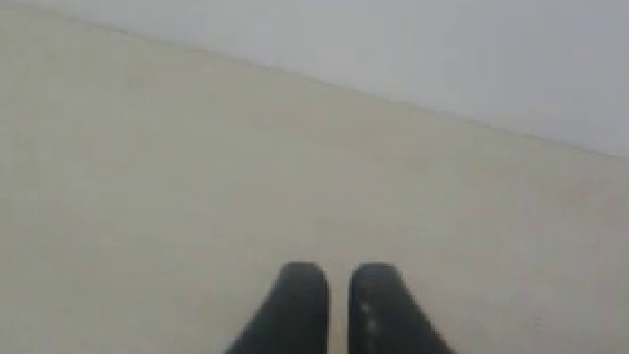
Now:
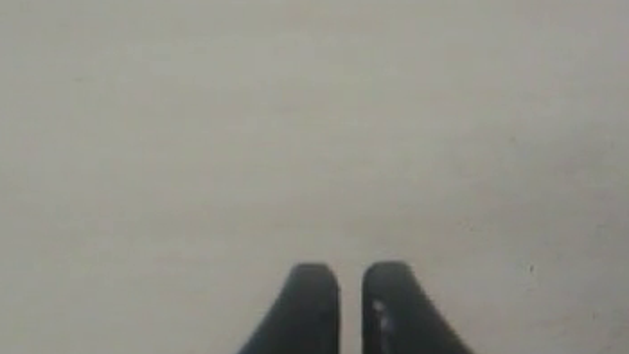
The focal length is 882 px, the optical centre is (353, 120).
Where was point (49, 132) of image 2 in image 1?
[101, 180]
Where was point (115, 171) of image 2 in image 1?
[155, 238]
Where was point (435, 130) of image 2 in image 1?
[467, 292]
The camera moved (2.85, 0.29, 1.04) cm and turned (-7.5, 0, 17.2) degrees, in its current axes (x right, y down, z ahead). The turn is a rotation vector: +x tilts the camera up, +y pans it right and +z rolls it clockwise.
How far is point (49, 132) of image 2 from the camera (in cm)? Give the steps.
In image 1: (101, 180)
Lens distortion: small
With the camera's turn undone = (101, 180) rotated by (7.5, 0, -17.2) degrees = (114, 138)
Disparity in x = 114 - 49 = 65 px
Pixels from centre = 114 - 353 = -239 px
Depth = (focal length * move right - pixels from centre * move ahead) / disparity = (882 * 2.85 - (-239) * 1.04) / 65 = (2513.7 - (-248.56)) / 65 = 2762.26 / 65 = 42.5 cm
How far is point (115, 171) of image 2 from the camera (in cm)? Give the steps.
In image 1: (155, 238)
Lens distortion: small
With the camera's turn undone = (155, 238) rotated by (7.5, 0, -17.2) degrees = (184, 176)
Disparity in x = 184 - 115 = 69 px
Pixels from centre = 184 - 353 = -169 px
Depth = (focal length * move right - pixels from centre * move ahead) / disparity = (882 * 2.85 - (-169) * 1.04) / 69 = (2513.7 - (-175.76)) / 69 = 2689.46 / 69 = 39.0 cm
